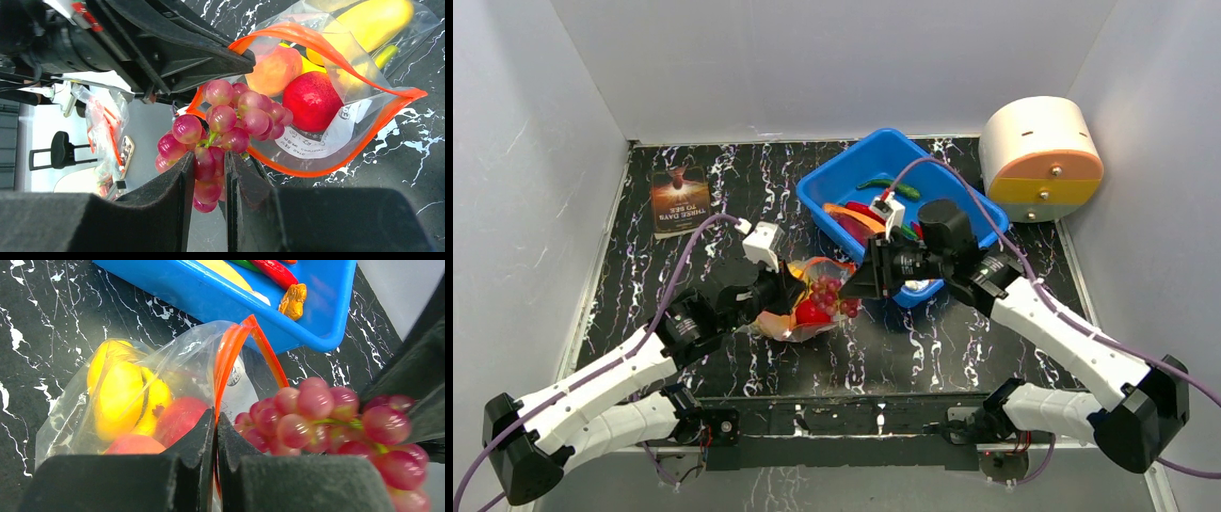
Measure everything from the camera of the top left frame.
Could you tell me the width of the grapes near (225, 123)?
1.8 centimetres

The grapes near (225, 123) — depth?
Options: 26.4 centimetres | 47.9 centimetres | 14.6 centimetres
14.6 centimetres

